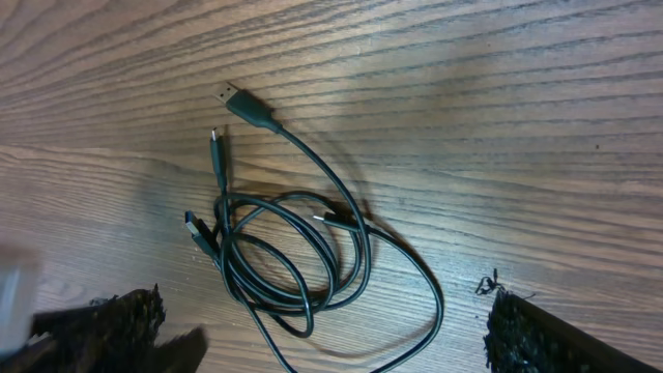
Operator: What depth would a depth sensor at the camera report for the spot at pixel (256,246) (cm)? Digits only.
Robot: 26.0
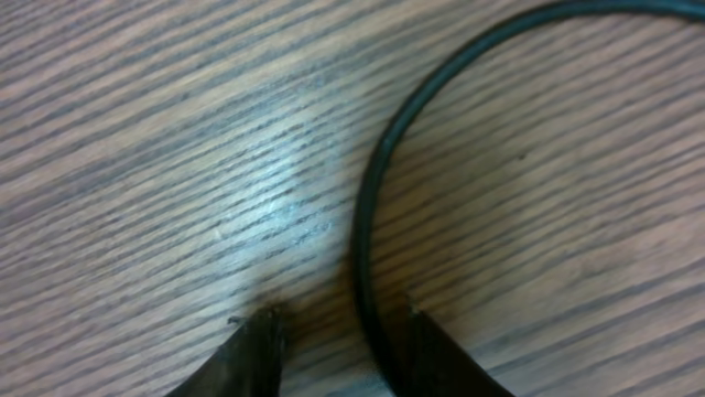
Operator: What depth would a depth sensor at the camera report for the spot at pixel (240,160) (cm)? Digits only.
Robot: 9.8
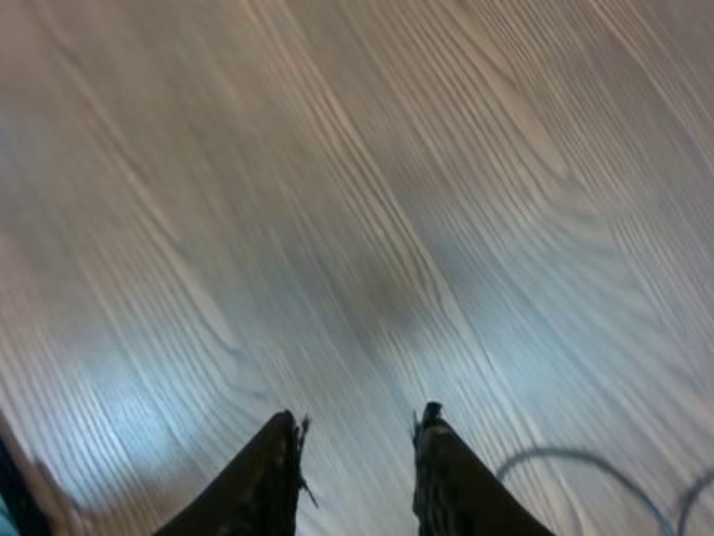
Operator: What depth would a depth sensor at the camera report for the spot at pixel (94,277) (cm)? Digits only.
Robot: 38.2
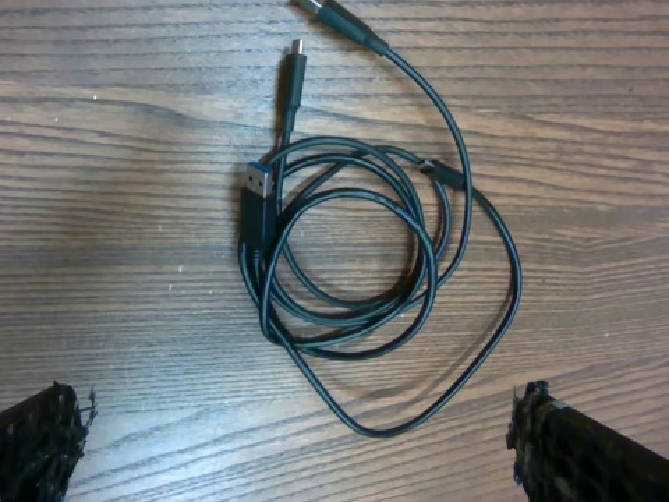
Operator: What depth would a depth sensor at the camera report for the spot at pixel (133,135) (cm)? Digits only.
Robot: 20.3
